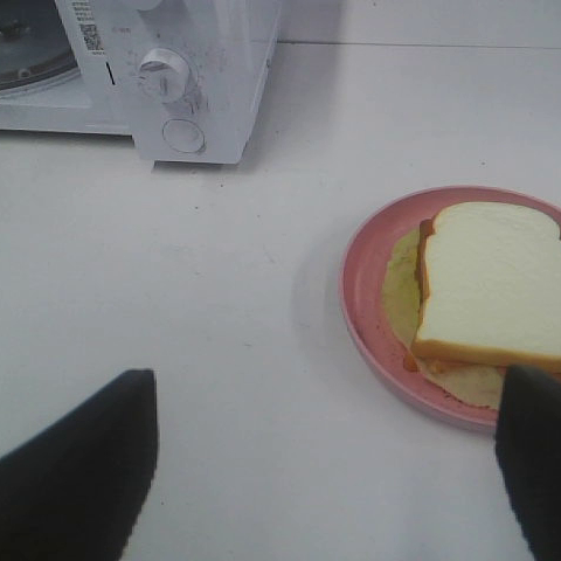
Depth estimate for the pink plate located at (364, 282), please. Close to 44.7 centimetres.
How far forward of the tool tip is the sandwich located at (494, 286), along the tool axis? About 25.9 centimetres.
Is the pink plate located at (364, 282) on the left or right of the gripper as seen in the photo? right
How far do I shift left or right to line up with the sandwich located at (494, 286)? It comes to 11.8 centimetres right.
